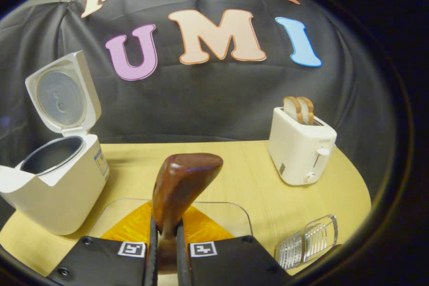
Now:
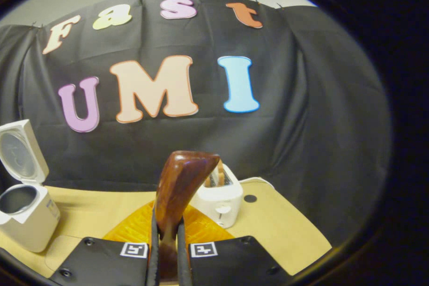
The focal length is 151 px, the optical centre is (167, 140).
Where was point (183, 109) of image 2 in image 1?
[251, 55]
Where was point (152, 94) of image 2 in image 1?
[218, 38]
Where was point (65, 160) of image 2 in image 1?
[114, 112]
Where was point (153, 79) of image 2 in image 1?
[217, 25]
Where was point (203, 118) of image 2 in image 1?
[272, 66]
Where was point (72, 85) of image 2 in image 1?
[123, 36]
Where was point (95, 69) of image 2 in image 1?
[149, 18]
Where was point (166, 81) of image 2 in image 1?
[230, 28]
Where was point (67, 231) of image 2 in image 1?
[116, 195]
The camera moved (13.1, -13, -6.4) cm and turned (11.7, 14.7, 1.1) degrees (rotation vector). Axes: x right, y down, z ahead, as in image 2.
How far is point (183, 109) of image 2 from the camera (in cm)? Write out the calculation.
Same point in image 1: (251, 55)
Lens distortion: too large to triangulate
Estimated depth ~ 63.9 cm
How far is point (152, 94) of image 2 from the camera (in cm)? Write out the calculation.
Same point in image 1: (218, 38)
Lens distortion: too large to triangulate
Estimated depth ~ 63.0 cm
